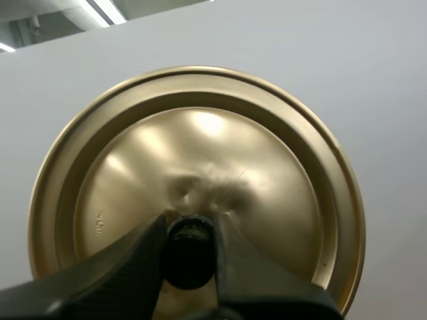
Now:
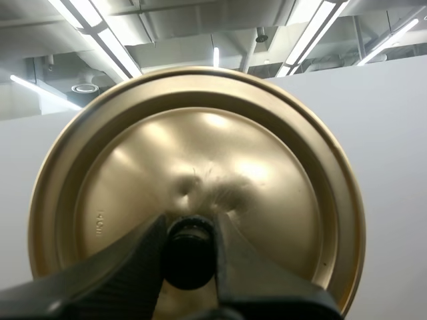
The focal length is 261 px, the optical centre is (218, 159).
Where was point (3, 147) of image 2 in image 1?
out of view
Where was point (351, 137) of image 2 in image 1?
out of view
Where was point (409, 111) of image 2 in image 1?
out of view
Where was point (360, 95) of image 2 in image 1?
out of view
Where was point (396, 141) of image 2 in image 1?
out of view
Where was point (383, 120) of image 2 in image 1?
out of view
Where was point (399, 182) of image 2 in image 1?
out of view
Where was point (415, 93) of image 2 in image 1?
out of view
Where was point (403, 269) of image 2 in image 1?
out of view
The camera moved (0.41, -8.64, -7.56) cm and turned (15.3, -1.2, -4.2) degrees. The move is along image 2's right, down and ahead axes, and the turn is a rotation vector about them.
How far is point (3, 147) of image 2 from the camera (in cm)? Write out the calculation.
In image 1: out of view, so can't triangulate
Depth by eye ≈ 49.5 cm
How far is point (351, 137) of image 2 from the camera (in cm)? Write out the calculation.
In image 1: out of view, so can't triangulate
Depth by eye ≈ 47.7 cm
